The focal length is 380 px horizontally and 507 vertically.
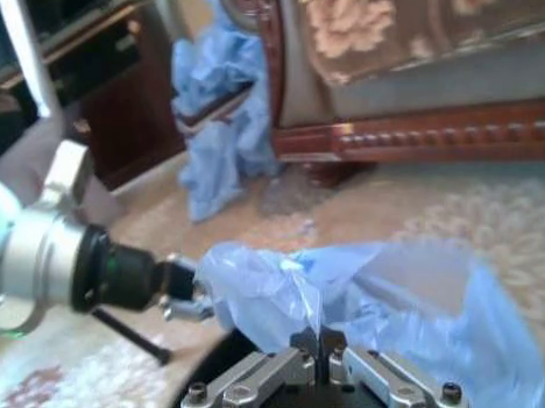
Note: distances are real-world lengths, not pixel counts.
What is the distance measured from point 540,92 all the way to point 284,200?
68.1 centimetres

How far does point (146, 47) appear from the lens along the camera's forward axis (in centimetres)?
203.1

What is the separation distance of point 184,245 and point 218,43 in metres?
0.606

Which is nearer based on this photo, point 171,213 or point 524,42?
point 524,42

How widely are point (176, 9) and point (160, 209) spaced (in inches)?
45.90

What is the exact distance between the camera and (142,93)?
6.862 feet

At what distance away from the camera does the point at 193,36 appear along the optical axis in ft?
7.562

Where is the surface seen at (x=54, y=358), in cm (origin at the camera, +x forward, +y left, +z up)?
(107.7, 60.9, -32.5)

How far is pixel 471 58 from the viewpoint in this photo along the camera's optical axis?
2.129 feet

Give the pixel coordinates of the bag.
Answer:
(381, 316)

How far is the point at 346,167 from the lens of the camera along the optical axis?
108.9 cm

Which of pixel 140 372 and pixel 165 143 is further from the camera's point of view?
pixel 165 143

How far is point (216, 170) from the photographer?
1.264m

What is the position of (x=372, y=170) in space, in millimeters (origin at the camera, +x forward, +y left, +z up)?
(1051, -279, 70)

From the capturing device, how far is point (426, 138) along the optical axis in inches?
30.38

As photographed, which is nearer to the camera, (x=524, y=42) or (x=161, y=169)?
(x=524, y=42)

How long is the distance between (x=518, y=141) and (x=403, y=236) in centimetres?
25.1

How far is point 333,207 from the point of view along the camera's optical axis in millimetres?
998
